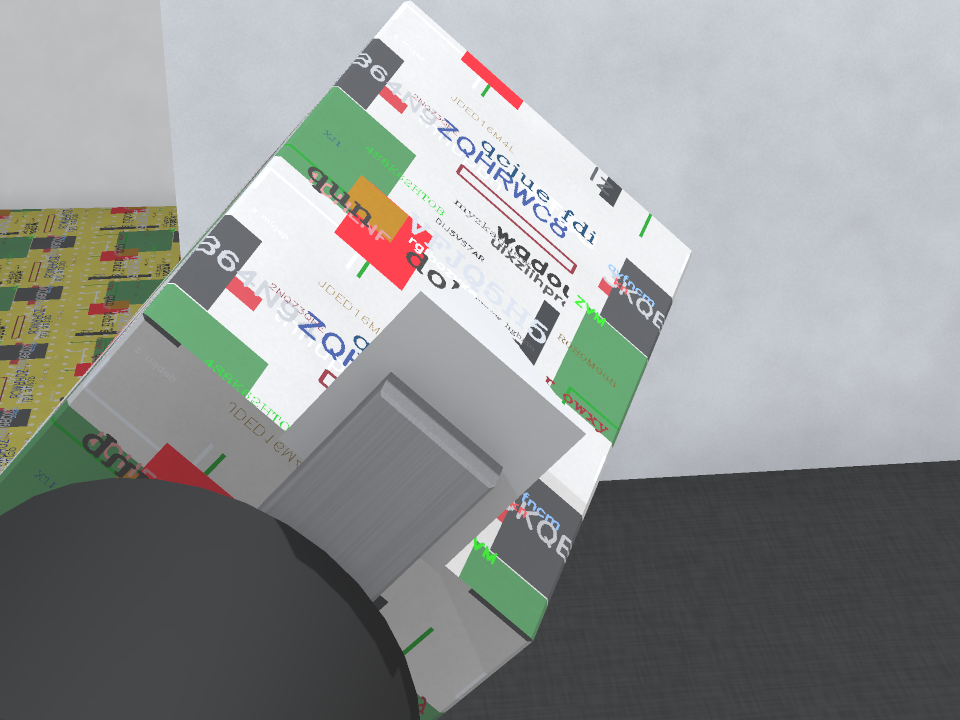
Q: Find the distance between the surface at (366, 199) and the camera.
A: 0.353 m.
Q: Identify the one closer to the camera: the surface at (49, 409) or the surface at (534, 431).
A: Closer: the surface at (534, 431)
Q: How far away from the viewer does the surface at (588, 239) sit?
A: Roughly 0.391 m.
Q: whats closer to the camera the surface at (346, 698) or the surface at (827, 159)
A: The surface at (346, 698) is closest.
